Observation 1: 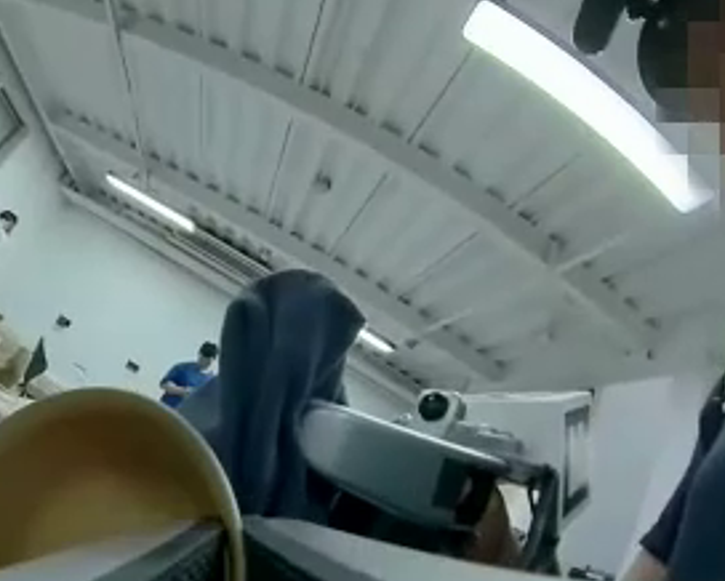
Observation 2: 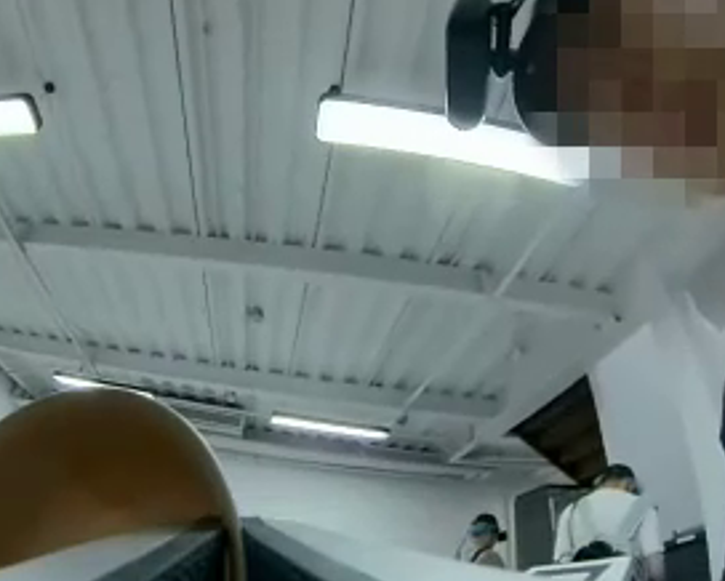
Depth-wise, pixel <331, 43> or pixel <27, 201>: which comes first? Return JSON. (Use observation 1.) {"estimate": "pixel <331, 43>"}
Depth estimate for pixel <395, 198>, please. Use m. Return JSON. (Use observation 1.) {"estimate_m": 3.0}
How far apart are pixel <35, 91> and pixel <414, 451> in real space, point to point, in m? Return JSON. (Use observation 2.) {"estimate_m": 5.1}
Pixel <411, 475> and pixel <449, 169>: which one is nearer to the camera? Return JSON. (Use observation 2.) {"estimate": "pixel <449, 169>"}
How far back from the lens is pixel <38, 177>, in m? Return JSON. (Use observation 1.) {"estimate_m": 3.8}
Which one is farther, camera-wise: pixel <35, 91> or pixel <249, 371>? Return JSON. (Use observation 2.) {"estimate": "pixel <249, 371>"}
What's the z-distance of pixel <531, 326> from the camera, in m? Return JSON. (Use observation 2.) {"estimate_m": 3.3}
